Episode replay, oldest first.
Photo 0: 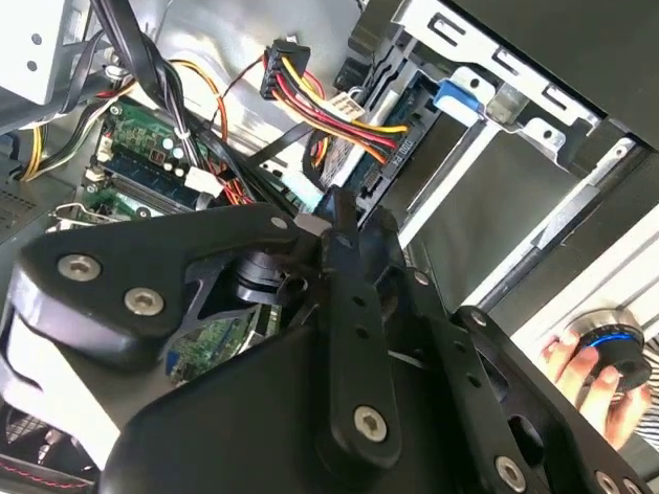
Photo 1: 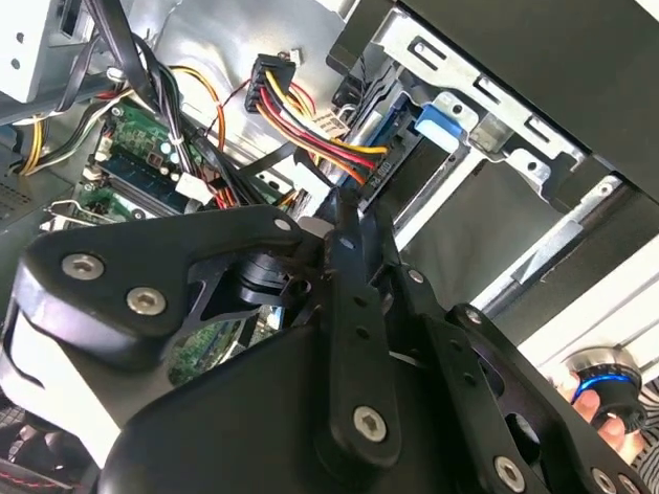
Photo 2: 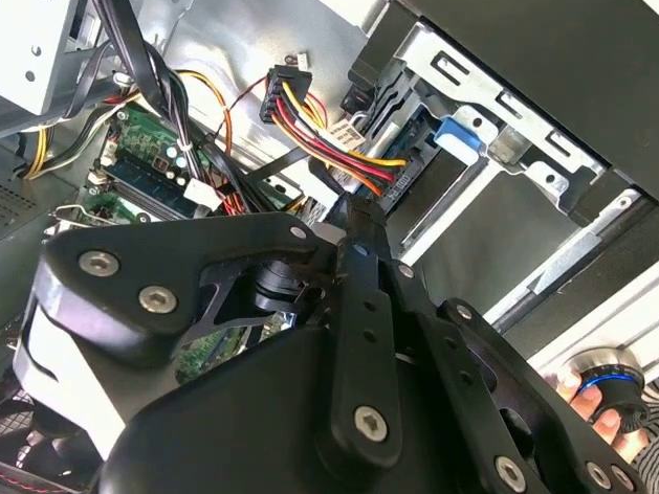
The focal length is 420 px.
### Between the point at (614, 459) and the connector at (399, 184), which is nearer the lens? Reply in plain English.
The point at (614, 459) is closer to the camera.

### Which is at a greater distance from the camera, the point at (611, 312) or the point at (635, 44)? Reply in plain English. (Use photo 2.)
The point at (611, 312) is farther.

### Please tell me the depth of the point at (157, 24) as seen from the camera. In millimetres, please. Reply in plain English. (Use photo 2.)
225 millimetres or so.

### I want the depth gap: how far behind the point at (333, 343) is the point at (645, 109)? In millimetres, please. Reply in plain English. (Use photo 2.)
The point at (645, 109) is farther by 45 millimetres.

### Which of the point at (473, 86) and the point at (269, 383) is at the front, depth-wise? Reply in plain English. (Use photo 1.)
The point at (269, 383) is in front.

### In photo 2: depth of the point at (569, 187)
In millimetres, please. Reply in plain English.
151 millimetres, roughly.

